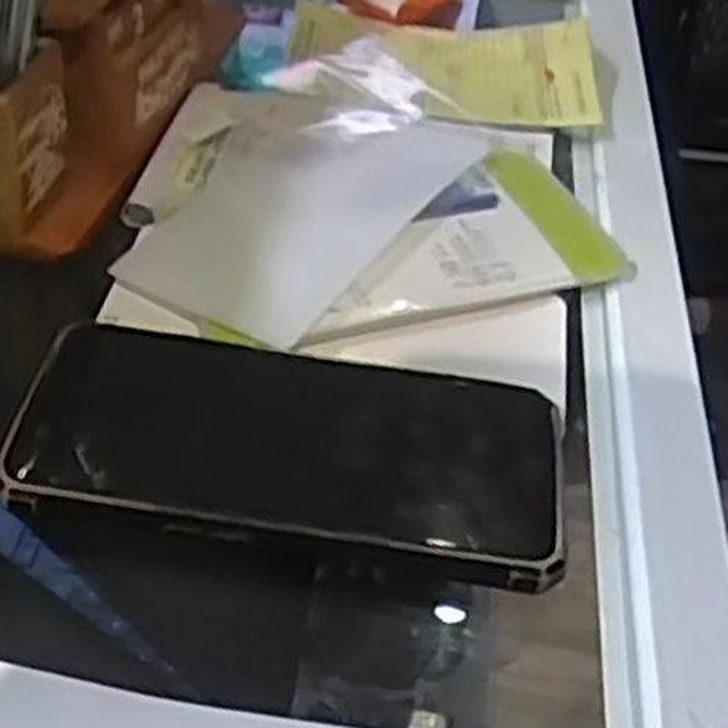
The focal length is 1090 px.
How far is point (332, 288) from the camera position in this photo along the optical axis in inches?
15.76

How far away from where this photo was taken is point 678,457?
14.08 inches

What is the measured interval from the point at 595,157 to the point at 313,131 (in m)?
0.131

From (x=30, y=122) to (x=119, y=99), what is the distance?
58 millimetres

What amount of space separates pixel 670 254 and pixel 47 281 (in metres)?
0.251

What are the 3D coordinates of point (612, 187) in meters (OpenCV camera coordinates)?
(0.110, -0.078, 0.488)

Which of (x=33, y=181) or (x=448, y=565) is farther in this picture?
(x=33, y=181)

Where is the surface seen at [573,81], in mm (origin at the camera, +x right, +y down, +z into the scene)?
(103, -139, 542)

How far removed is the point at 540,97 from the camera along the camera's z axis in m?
0.540

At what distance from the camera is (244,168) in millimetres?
462

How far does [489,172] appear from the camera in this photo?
472 millimetres

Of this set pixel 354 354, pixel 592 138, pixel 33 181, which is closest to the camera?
pixel 354 354

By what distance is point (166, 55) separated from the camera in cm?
48.8

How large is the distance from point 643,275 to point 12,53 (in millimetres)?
253

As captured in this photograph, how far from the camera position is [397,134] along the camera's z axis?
49.4cm

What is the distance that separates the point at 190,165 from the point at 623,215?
0.186 meters

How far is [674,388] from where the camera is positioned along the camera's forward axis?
38.2cm

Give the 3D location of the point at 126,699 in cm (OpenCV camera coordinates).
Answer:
(-5.7, 8.1, 26.2)

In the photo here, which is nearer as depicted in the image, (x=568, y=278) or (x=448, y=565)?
(x=448, y=565)

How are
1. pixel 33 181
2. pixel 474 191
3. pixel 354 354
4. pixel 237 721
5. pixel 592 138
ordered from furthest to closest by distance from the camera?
1. pixel 592 138
2. pixel 474 191
3. pixel 33 181
4. pixel 354 354
5. pixel 237 721

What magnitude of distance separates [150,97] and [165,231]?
0.263 ft

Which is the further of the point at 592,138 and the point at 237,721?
the point at 592,138

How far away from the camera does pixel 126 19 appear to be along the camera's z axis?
456 mm
